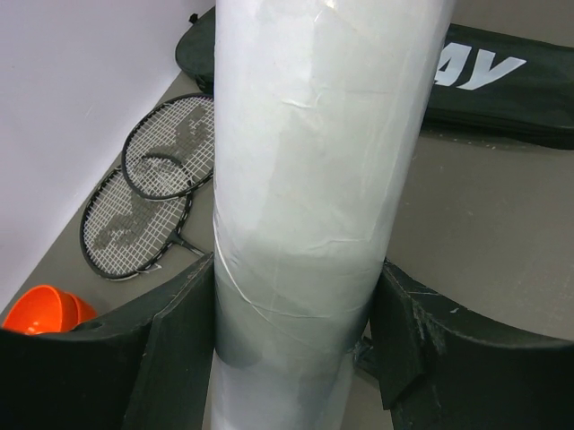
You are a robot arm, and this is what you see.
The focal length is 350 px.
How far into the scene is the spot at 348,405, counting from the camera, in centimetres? ~28.7 centimetres
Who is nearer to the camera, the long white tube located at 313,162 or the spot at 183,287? the long white tube located at 313,162
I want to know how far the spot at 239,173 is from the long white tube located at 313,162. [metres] ~0.020 metres
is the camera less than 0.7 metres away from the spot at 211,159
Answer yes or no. yes
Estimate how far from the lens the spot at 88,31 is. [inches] ~22.5 inches
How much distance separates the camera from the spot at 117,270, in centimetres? ~48.1 centimetres
